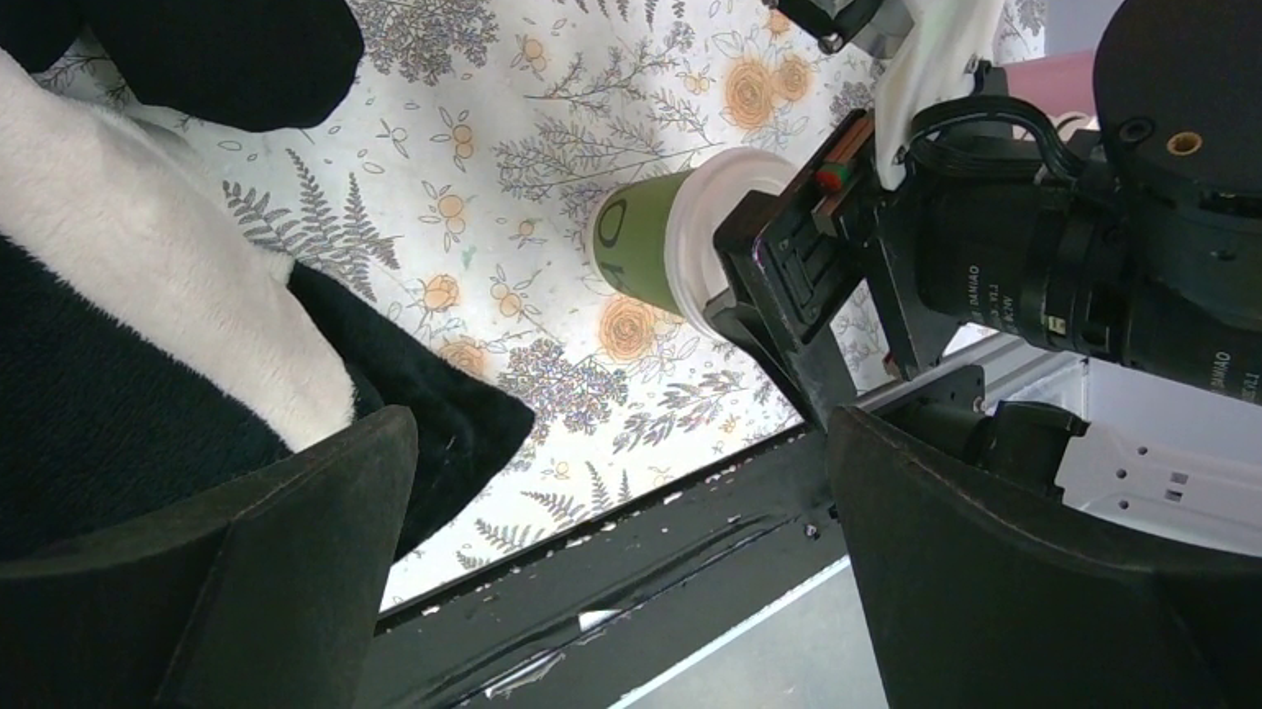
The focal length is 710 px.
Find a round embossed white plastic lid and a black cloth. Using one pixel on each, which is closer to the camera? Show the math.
Round embossed white plastic lid: pixel (744, 169), depth ~ 30.8 cm
Black cloth: pixel (208, 5), depth ~ 23.5 cm
Compare the depths: 23.5 < 30.8
Closer to the camera: black cloth
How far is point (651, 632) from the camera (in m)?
0.46
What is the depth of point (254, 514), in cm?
8.6
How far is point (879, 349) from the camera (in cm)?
56.2
